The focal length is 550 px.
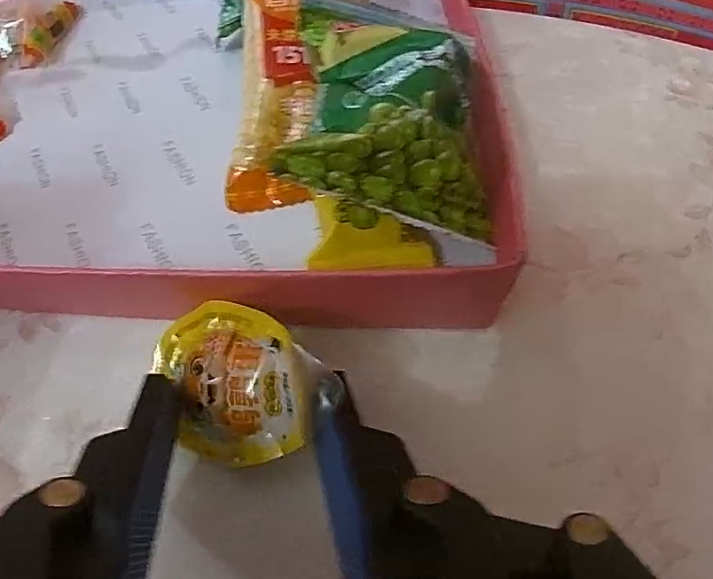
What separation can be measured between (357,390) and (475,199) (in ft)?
0.178

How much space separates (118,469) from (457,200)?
0.306 feet

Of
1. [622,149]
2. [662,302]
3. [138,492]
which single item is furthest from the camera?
[622,149]

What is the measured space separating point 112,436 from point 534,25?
23.0cm

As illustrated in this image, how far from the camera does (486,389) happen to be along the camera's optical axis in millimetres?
134

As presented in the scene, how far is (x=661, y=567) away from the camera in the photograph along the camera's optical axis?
0.363 feet

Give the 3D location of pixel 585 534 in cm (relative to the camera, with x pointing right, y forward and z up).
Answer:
(3.7, 7.4, -3.8)

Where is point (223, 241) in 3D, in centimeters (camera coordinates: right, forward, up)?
(-3.8, 15.2, 1.4)

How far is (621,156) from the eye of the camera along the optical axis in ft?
0.576

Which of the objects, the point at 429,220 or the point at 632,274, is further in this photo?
the point at 632,274

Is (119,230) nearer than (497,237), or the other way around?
(497,237)

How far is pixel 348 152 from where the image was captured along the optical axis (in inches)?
4.44

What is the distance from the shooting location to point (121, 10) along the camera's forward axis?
0.215m

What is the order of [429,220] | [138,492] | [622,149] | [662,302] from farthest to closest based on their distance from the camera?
[622,149], [662,302], [429,220], [138,492]

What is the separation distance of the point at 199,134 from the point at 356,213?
72 millimetres

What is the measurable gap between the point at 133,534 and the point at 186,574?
0.046 m

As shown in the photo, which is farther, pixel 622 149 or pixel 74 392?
pixel 622 149

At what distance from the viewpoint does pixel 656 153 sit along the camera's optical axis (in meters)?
0.177

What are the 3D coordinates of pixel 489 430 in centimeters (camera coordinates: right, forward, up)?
(3.3, 12.9, -3.4)

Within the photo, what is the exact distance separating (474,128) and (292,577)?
0.123 meters

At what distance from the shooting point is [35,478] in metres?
0.115

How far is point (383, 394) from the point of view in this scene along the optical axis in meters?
0.133

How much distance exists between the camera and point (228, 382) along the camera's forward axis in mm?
111
